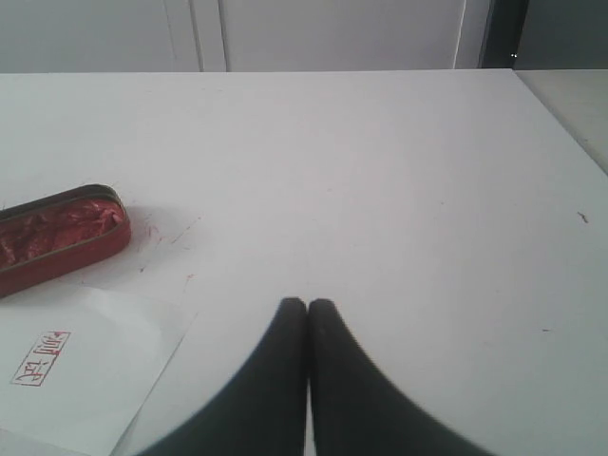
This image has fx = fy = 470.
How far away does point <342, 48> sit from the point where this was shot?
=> 764 mm, roughly.
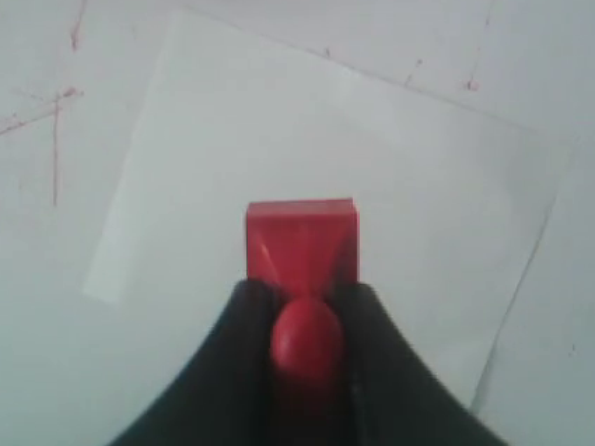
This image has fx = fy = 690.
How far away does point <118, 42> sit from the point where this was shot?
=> 224 mm, roughly.
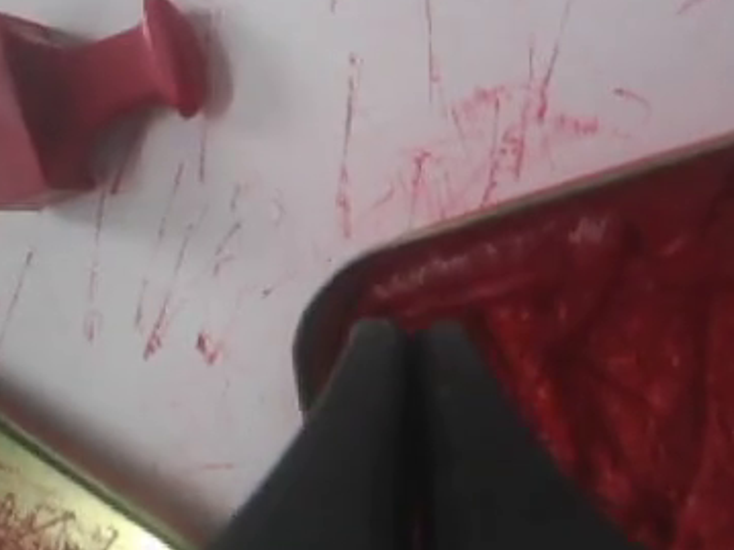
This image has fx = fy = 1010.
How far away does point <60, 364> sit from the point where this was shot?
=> 237 mm, roughly.
